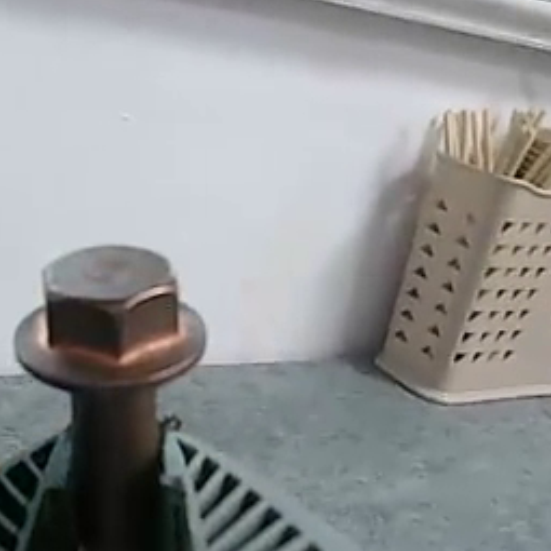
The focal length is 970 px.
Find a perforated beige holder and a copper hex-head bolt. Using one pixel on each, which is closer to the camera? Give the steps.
Perforated beige holder: at (508, 256), depth ≈ 73.4 cm
Copper hex-head bolt: at (115, 333), depth ≈ 10.8 cm
Compare the depths: 10.8 < 73.4
Closer to the camera: copper hex-head bolt
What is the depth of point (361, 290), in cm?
75.3
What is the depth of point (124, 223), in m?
0.60
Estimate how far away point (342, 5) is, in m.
0.63
